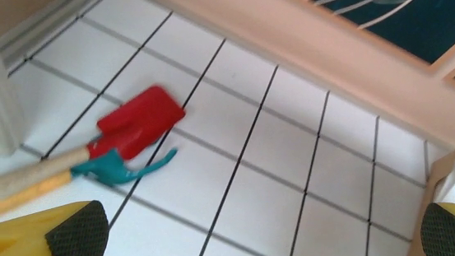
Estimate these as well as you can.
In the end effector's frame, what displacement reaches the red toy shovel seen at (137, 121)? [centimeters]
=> left 14.9 centimeters, down 12.4 centimeters and forward 26.5 centimeters
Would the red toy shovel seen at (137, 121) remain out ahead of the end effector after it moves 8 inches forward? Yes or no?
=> yes
